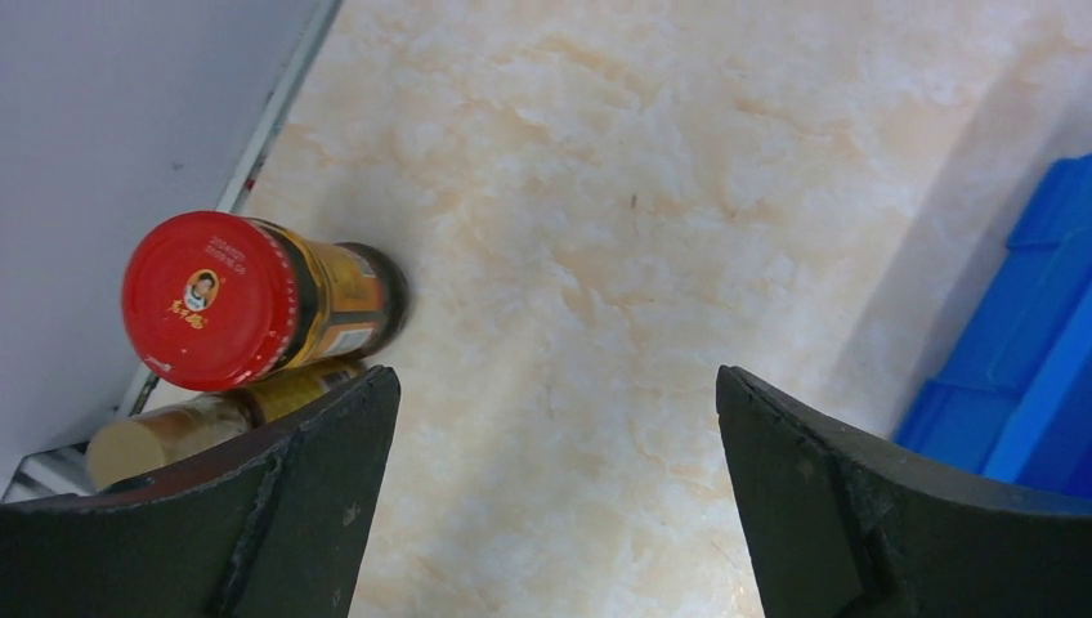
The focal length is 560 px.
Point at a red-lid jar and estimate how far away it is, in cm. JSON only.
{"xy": [251, 301], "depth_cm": 19.6}
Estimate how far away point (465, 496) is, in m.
0.329
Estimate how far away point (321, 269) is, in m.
0.227
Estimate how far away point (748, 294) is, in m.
0.311
